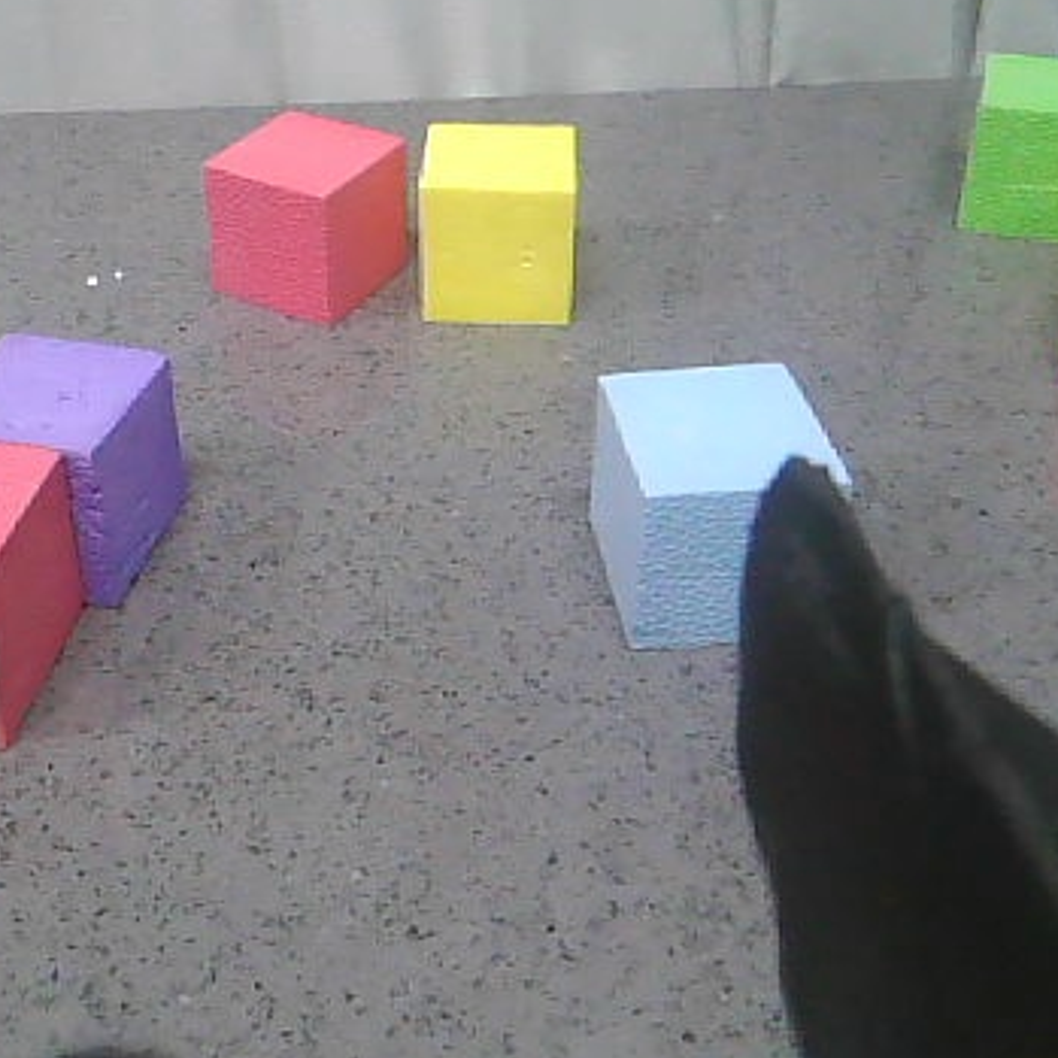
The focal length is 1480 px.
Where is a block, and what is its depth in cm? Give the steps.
Pixel: (692, 441)
Edge pixels: (708, 369), (731, 641)
Apparent size = √((731 - 708)² + (641 - 369)²) = 273 px
Physical size ≈ 8.2 cm
Depth = focal length · physical size / apparent size = 1480 · 8.2 / 273 = 44.5 cm
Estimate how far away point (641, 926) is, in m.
0.365
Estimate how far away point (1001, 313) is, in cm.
59.9
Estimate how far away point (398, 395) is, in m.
0.561
